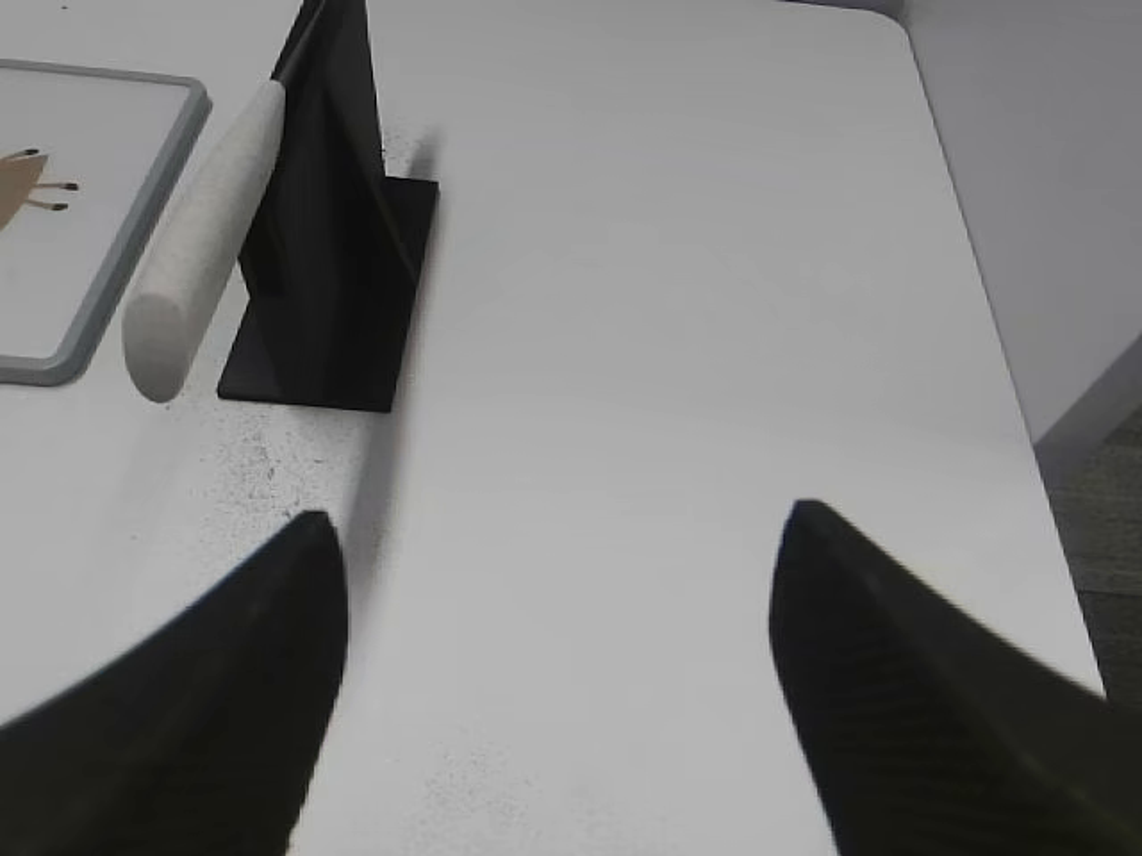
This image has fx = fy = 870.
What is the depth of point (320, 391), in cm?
39.6
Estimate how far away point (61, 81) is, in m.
0.507
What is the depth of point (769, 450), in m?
0.404
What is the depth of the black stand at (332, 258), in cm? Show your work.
True size ~ 17.1 cm
Endpoints: (305, 404), (371, 52)
Apparent size = sqrt((371 - 305)**2 + (404 - 52)**2) = 358 px
Distance = focal length * true size / apparent size = 870 * 17.1 / 358 = 41.6 cm
